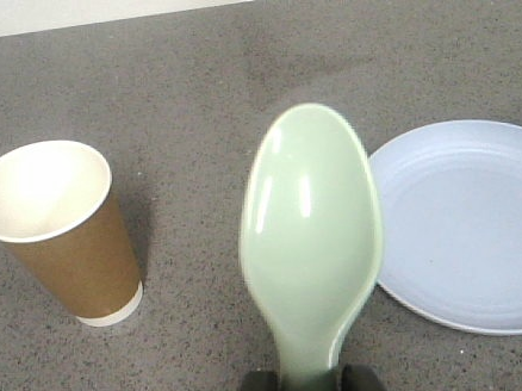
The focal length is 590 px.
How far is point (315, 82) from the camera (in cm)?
63.4
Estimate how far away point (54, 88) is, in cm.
65.2
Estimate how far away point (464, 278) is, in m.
0.468
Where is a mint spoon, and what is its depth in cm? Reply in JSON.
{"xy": [310, 233], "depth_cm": 13.2}
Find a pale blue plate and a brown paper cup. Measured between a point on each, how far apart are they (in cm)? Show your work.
Pale blue plate: pixel (501, 228), depth ≈ 49.5 cm
Brown paper cup: pixel (57, 233), depth ≈ 36.1 cm
Difference in the image plane ≈ 31.7 cm
Depth difference = 49.5 - 36.1 = 13.4 cm
Distance = sqrt(difference in the image plane^2 + depth difference^2) = sqrt(31.7^2 + 13.4^2) = 34.4 cm
